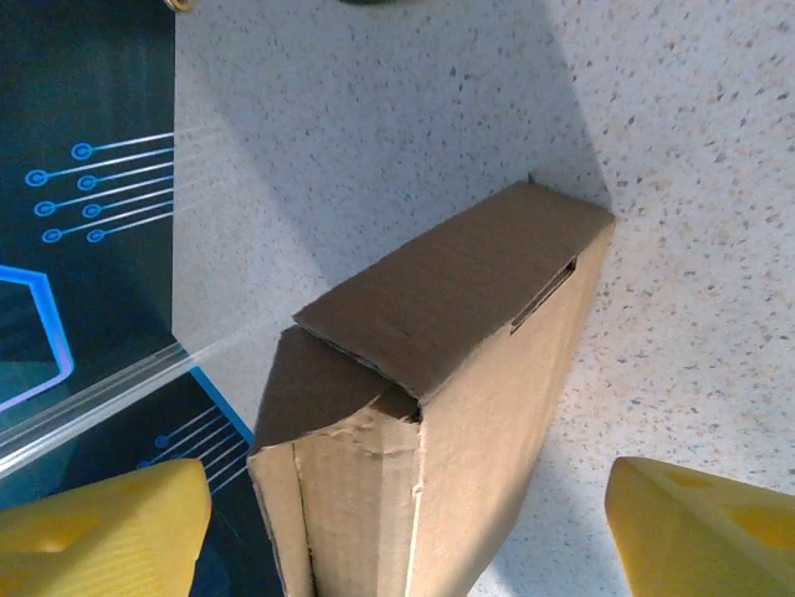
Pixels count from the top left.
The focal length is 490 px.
Seen from the camera, the box at <415, 382> lies at a depth of 13.6cm.
The horizontal offset in the image from the tool tip to the box at <415, 382> is 0.3cm right.
